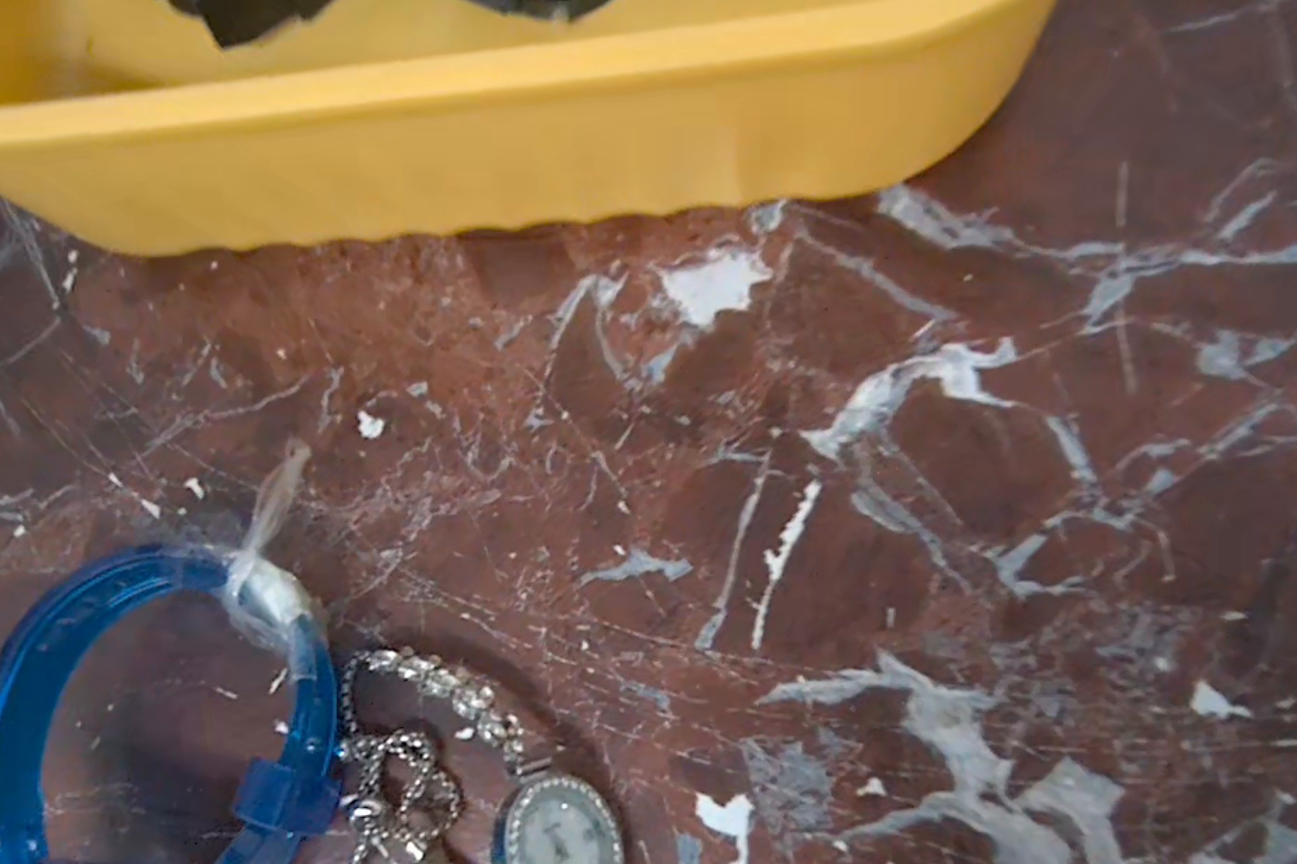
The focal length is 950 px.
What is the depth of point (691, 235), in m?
0.198
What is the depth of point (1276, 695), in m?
0.168
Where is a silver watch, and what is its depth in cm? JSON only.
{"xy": [561, 857], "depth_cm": 17.2}
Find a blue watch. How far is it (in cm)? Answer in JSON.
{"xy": [141, 772], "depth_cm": 20.3}
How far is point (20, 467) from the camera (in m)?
0.218
